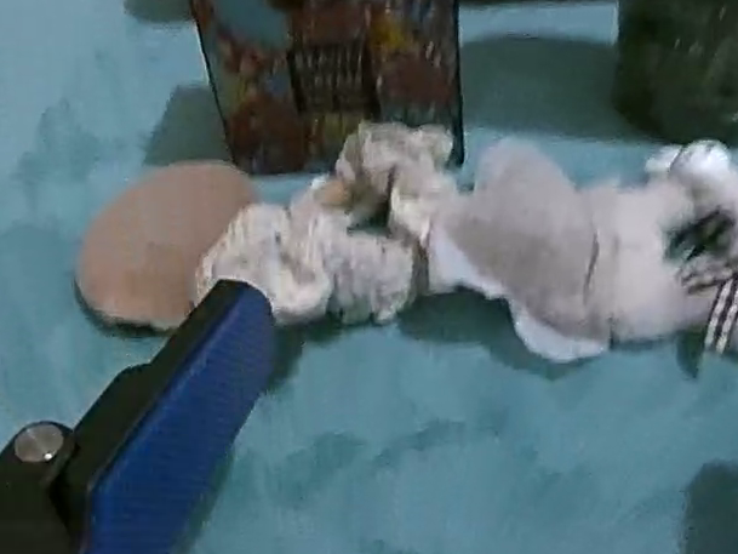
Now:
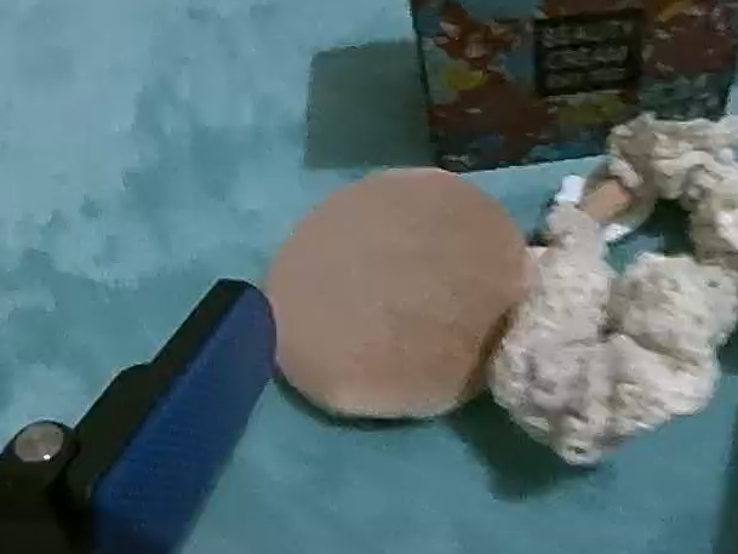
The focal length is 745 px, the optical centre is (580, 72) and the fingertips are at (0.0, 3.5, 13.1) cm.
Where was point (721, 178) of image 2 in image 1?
[413, 176]
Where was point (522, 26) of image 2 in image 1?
[278, 51]
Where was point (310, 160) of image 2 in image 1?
[148, 159]
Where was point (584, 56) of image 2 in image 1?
[329, 79]
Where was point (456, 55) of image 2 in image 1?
[233, 73]
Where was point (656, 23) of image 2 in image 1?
[381, 56]
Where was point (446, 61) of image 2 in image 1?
[227, 78]
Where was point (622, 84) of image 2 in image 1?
[365, 107]
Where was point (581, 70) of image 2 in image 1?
[328, 92]
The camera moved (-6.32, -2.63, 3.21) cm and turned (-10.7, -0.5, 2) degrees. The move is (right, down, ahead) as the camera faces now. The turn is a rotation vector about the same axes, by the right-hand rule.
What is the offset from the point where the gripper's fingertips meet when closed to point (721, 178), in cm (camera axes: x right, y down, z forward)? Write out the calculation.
Match in image 1: (413, 176)
Lens distortion: small
With the camera's turn undone = (413, 176) rotated by (10.7, 0.5, -2) degrees = (423, 42)
Disparity in x = 423 − 721 = -298 px
Pixels from centre = 423 − 580 = -157 px
Depth = (focal length × move right − pixels from centre × move ahead) / disparity = (745 × (-6.32) − (-157) × 3.21) / (-298) = (-4708.4 − (-503.97)) / (-298) = -4204.43 / (-298) = 14.1 cm
Right of the camera = (x − centre x) × depth / focal length = (721 − 580) × 14.1 / 745 = 2.7 cm
Down from the camera = (y − centre y) × depth / focal length = (178 − 72) × 14.1 / 745 = 2.0 cm
From the fingertips = (right, down, depth) − fingertips = (2.7, 2.0, 14.1) − (0.0, 3.5, 13.1) = (2.7, -1.5, 1.0) cm
Is that point where the fingertips would close? maybe
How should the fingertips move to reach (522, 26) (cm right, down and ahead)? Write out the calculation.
Match in image 1: (278, 51)
Lens distortion: too large to triangulate
Depth ≈ 13.8 cm
Right of the camera = (x − centre x) × depth / focal length = (522 − 580) × 13.8 / 745 = -1.1 cm
Down from the camera = (y − centre y) × depth / focal length = (26 − 72) × 13.8 / 745 = -0.9 cm
From the fingertips = (right, down, depth) − fingertips = (-1.1, -0.9, 13.8) − (0.0, 3.5, 13.1) = (-1.1, -4.4, 0.7) cm
Is that point where the fingertips would close? no
